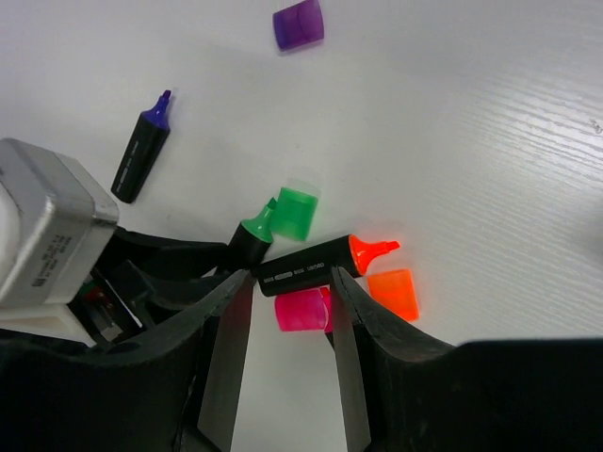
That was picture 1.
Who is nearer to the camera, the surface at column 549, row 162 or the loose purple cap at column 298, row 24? The closer one is the surface at column 549, row 162.
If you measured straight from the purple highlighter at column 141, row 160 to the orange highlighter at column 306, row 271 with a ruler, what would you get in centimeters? Roughly 16.5 cm in a straight line.
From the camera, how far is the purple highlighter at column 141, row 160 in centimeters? Looks like 29.7 cm.
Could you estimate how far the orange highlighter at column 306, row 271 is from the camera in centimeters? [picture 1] 24.1 cm from the camera.
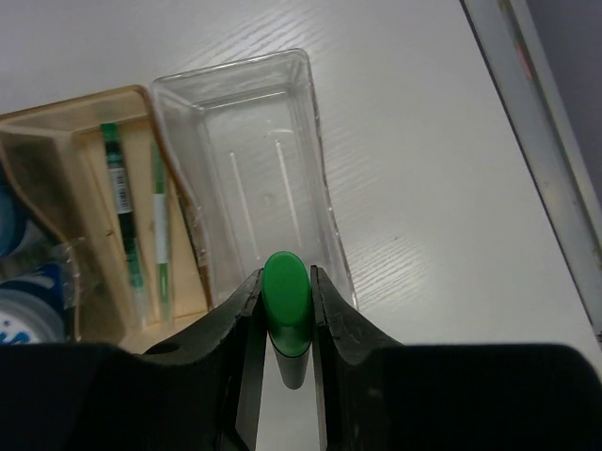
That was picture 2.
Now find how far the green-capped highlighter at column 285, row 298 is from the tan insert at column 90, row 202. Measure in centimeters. I'd say 19.3 cm.
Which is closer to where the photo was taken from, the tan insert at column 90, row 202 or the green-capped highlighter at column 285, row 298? Closer: the green-capped highlighter
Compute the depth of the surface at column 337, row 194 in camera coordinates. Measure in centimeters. Approximately 27.0 cm.
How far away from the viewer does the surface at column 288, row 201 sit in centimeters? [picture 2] 26.8 cm from the camera.
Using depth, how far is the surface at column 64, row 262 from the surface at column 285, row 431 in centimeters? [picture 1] Close to 20.6 cm.
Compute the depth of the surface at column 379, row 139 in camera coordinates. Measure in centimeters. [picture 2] Around 26.5 cm.
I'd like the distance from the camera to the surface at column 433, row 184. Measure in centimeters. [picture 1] It's 22.2 cm away.
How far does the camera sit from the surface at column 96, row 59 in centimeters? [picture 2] Roughly 23.8 cm from the viewpoint.
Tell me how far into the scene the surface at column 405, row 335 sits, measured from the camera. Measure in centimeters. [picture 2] About 29.9 cm from the camera.
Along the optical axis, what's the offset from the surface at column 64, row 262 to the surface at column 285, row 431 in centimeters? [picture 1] Just about 13.7 cm.
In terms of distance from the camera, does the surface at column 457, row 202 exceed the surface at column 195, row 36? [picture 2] yes
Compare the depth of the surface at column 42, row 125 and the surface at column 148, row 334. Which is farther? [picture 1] The surface at column 42, row 125 is the farther one.
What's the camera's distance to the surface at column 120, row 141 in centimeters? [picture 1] It's roughly 31.8 cm from the lens.
